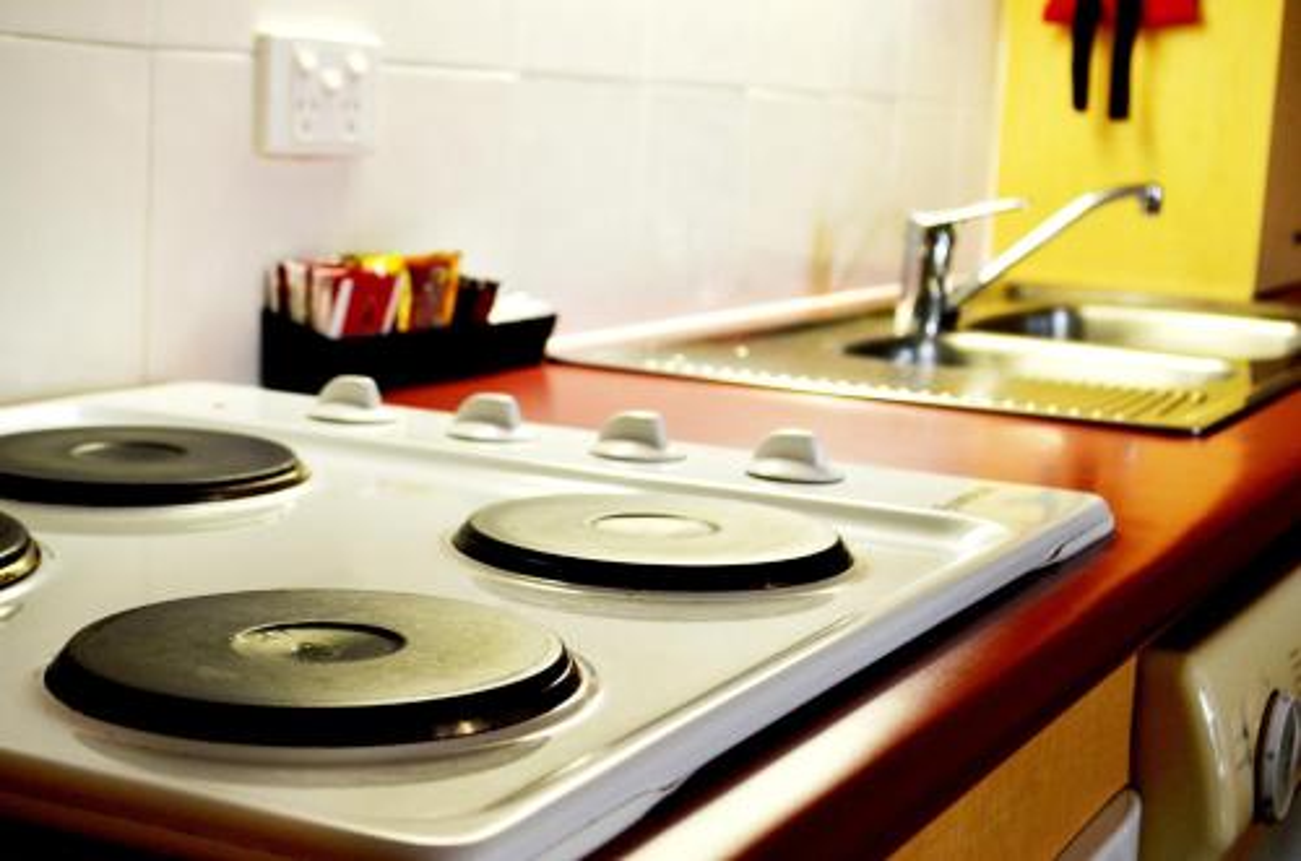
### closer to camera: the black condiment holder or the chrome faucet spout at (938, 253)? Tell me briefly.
The black condiment holder.

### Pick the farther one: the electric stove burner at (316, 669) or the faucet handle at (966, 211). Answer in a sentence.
It's the faucet handle.

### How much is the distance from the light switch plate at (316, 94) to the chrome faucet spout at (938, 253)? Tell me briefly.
Straight line: 0.65 m.

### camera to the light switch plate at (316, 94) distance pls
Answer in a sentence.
Its depth is about 1.79 m.

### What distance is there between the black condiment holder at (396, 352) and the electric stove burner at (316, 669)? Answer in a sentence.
My estimate is 0.61 m.

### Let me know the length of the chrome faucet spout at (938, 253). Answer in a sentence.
I'd guess 0.21 m.

